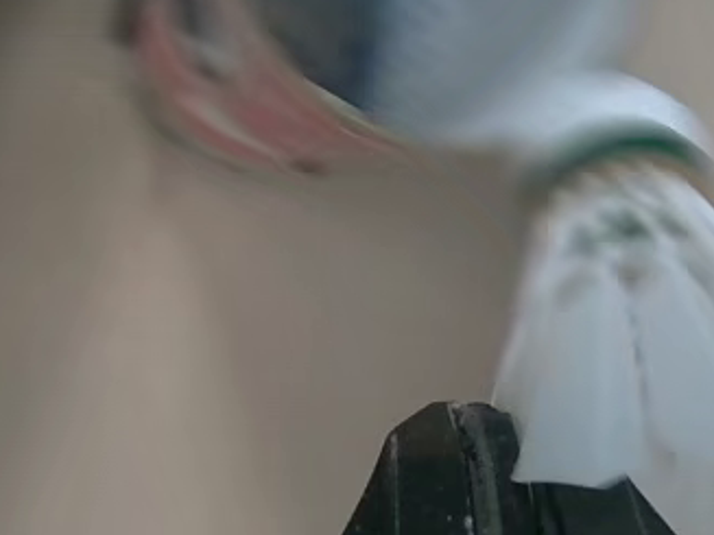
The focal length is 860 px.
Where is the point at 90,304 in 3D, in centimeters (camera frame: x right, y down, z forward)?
(-6.5, 0.9, 21.4)

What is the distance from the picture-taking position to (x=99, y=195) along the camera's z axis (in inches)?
8.98

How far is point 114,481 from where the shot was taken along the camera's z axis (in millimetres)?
197

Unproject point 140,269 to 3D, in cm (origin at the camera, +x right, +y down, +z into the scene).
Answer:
(-5.5, 0.1, 22.5)

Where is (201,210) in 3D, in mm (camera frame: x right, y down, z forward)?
(-42, -15, 240)

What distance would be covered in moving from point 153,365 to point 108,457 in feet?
0.086

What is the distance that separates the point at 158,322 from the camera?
0.723 feet

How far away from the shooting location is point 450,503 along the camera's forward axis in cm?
6.7

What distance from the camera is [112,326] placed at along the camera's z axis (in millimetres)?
214

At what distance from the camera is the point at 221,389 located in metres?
0.220

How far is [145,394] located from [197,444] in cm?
1.8

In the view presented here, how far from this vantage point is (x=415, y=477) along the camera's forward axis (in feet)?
0.229

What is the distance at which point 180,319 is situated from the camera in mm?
223

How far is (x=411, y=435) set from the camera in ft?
0.245
